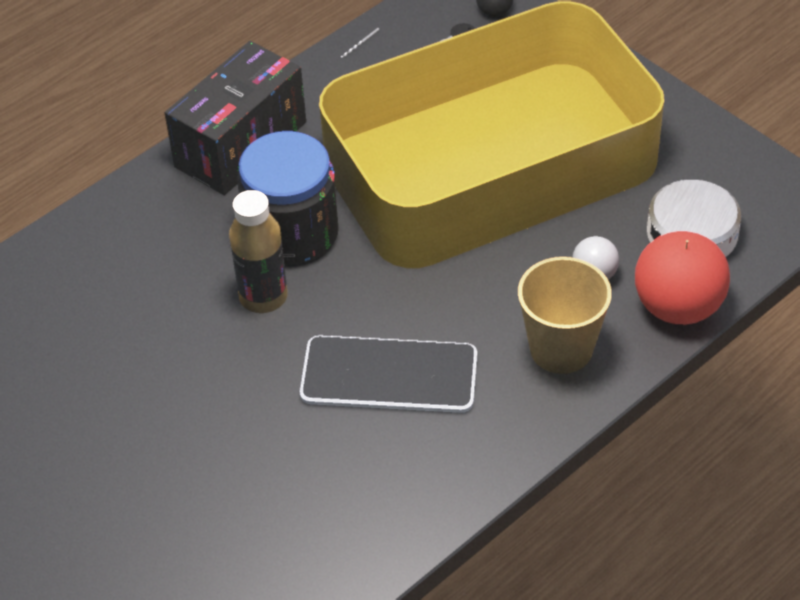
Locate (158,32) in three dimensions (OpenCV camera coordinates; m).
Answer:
(-0.407, -0.451, 3.049)

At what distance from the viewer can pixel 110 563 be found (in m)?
1.50

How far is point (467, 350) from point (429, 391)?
0.186ft

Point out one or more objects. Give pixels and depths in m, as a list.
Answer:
- phone (389, 374): 1.602 m
- ball (598, 254): 1.642 m

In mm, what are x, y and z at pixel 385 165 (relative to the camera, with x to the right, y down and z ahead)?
(-14, -132, 1774)

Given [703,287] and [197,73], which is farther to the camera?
[197,73]

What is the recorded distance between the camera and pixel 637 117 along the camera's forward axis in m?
1.78

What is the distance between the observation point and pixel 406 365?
160.8 centimetres

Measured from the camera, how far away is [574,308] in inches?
63.82

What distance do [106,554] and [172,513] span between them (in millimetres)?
65

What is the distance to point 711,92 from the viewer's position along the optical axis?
2914mm

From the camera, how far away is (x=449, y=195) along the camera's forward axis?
1.63 metres

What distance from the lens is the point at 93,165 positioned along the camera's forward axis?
2.85 m

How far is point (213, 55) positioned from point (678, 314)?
1.57 meters

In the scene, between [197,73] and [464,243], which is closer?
[464,243]

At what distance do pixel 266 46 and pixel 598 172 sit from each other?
1.41 m

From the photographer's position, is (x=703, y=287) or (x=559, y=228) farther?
(x=559, y=228)

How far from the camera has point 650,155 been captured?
173.0cm
